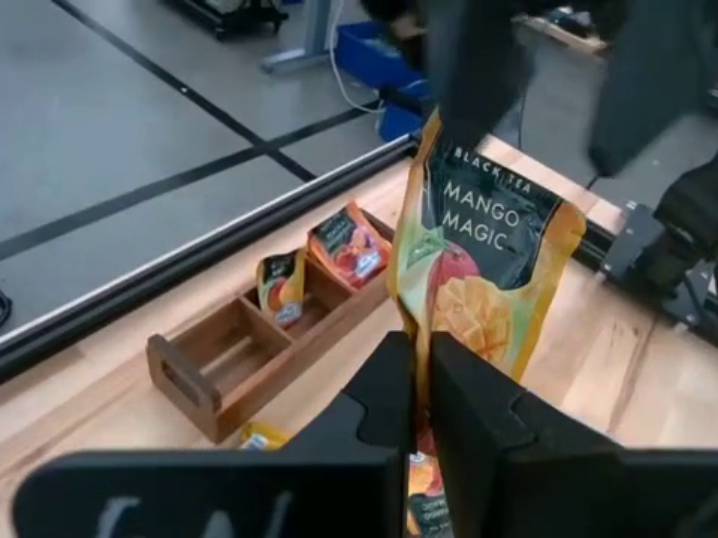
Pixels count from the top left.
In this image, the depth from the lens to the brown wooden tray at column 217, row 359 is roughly 40.5 centimeters.
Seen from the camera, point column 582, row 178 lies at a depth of 250.1 centimeters.
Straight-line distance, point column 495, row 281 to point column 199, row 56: 290.1 centimeters.
